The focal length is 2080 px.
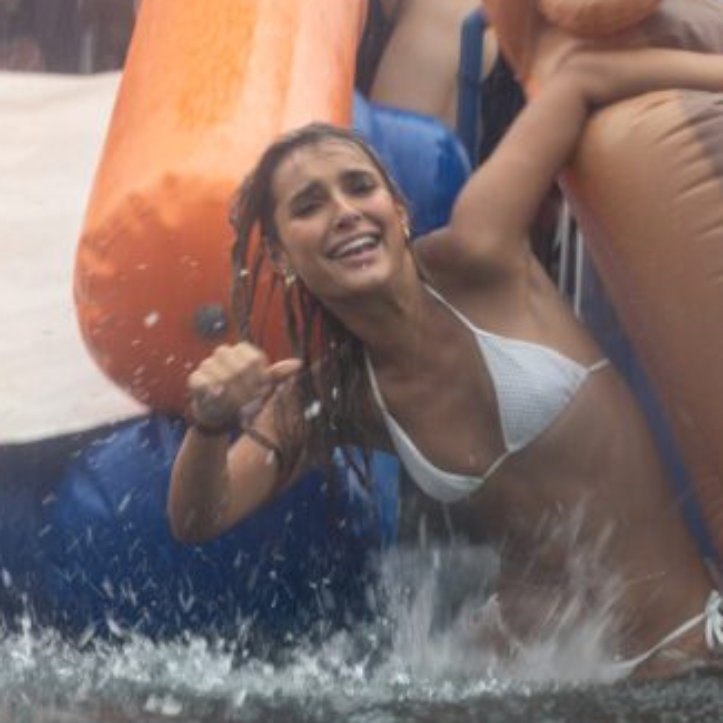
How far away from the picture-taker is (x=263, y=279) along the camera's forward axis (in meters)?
3.64

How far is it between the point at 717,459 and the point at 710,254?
36 centimetres

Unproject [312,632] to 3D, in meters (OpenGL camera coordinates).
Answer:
(-0.09, -0.49, -3.81)

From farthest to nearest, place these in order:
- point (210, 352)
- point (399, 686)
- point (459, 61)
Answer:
1. point (459, 61)
2. point (210, 352)
3. point (399, 686)

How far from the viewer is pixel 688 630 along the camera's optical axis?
11.5 feet

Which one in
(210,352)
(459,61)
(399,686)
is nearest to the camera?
(399,686)

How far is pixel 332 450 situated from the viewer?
11.7ft

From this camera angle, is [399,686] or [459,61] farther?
[459,61]

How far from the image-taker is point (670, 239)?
12.0ft

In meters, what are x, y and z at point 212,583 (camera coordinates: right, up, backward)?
(-0.27, -0.40, -3.81)

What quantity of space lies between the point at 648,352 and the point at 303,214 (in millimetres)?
748

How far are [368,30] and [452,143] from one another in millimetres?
1994

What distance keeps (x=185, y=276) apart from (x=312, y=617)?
0.68m

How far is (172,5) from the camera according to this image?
429cm

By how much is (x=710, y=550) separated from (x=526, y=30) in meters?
1.10

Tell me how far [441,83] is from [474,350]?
209cm

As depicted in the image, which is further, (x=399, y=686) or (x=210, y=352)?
(x=210, y=352)

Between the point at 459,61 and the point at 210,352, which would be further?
the point at 459,61

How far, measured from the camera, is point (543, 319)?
3581 millimetres

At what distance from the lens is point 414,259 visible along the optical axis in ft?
11.5

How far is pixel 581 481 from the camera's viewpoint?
138 inches

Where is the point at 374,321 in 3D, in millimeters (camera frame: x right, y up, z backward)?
(22, 66, -3430)

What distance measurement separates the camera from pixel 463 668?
3.44 meters
